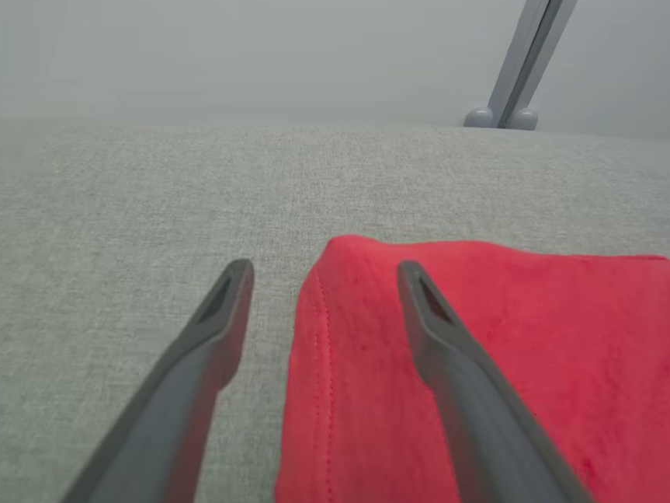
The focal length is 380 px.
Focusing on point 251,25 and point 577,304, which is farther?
point 251,25

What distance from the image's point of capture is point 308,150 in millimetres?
237

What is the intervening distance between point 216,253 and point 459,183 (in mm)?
136

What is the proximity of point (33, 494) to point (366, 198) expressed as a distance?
0.564ft

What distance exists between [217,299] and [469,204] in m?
0.153

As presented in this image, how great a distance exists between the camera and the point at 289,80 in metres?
0.518

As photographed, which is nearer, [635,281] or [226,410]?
[226,410]

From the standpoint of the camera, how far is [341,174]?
0.715 ft

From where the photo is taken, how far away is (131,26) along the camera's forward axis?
0.470m

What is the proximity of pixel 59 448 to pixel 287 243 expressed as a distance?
0.358ft

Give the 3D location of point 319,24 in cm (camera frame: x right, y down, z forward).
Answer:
(-1.9, -28.1, 46.4)

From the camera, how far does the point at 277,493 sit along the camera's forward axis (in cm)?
10.7

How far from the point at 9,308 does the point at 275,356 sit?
0.359ft

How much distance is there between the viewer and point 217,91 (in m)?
0.530

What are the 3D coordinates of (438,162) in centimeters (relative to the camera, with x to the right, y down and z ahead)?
(6.2, -5.4, 22.9)

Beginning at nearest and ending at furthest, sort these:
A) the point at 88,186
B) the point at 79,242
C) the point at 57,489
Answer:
the point at 57,489 < the point at 79,242 < the point at 88,186

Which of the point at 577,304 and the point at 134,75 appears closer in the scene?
the point at 577,304

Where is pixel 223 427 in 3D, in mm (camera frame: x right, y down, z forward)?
(-35, 56, 121)

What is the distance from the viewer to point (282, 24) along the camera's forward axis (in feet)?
1.525

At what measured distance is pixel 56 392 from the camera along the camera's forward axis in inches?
4.97

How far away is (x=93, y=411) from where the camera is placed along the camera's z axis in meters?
0.122

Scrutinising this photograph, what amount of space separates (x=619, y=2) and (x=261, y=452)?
618 millimetres

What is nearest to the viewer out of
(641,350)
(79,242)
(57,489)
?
(57,489)
